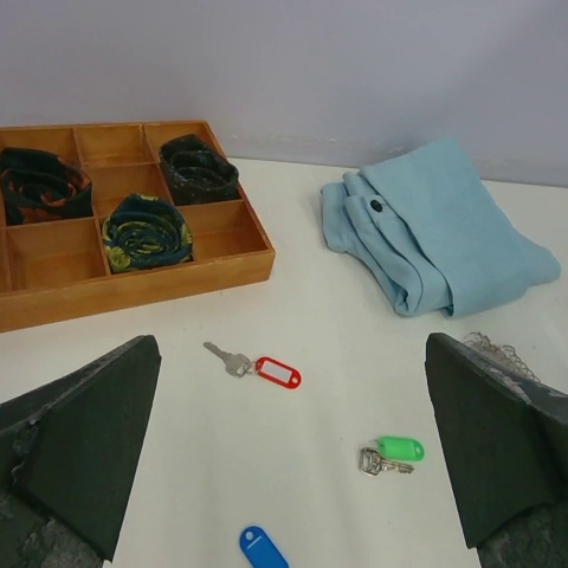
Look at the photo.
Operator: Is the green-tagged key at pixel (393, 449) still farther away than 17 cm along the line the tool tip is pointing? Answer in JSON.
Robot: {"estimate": false}
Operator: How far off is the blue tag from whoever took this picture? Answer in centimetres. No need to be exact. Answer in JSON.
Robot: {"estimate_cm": 35}
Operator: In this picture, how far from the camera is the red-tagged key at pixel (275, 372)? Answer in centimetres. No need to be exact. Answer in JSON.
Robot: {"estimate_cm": 46}
